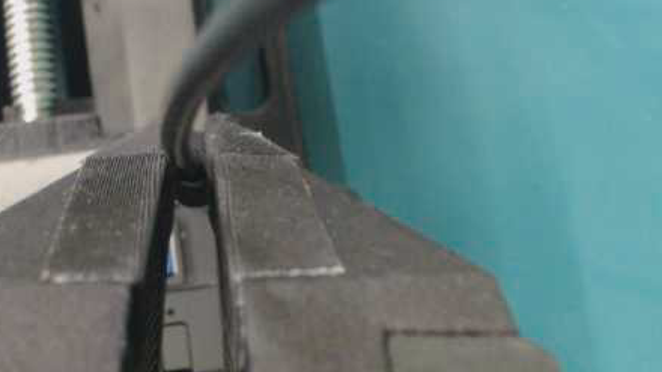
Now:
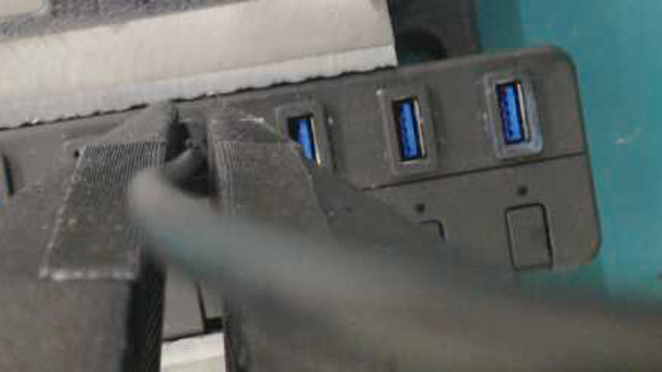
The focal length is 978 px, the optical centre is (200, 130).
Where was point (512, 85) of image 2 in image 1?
hidden
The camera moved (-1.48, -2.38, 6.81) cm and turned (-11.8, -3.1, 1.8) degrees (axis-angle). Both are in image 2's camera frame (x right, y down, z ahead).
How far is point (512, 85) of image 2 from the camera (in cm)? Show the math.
In image 1: hidden, so can't triangulate
Depth by eye ≈ 18.7 cm
